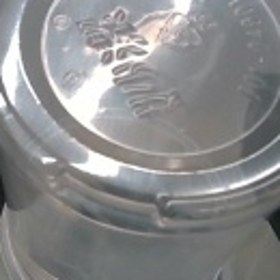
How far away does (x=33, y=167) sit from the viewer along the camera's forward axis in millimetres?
75

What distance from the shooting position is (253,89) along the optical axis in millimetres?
83

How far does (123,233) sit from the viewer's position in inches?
3.10

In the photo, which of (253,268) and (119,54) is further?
(253,268)

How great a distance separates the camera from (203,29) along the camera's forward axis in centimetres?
8.6

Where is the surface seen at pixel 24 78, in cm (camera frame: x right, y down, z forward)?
(-2.0, -1.1, 7.8)

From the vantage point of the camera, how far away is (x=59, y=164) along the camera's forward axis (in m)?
0.074

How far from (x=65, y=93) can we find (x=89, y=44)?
0.011 metres

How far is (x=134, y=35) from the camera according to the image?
8.4 centimetres

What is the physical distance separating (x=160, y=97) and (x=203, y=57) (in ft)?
0.038

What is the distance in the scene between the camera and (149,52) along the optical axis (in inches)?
3.30

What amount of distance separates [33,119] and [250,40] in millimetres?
42

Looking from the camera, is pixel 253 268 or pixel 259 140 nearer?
pixel 259 140

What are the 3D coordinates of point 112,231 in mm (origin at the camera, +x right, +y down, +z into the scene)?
(-5, 15, 79)

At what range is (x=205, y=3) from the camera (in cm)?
8.8
